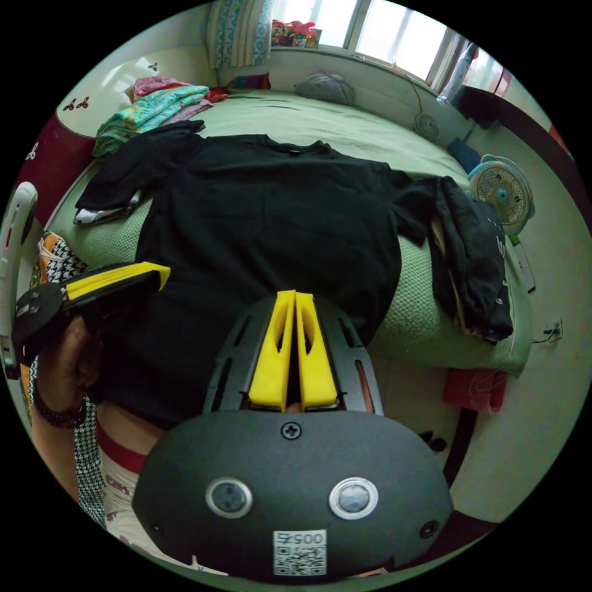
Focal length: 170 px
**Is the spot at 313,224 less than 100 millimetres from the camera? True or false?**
False.

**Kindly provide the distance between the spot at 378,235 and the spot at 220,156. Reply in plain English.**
Looks like 400 millimetres.

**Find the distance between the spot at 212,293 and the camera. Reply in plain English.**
It's roughly 219 millimetres from the lens.

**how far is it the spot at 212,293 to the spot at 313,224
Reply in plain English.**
Somewhere around 188 millimetres.

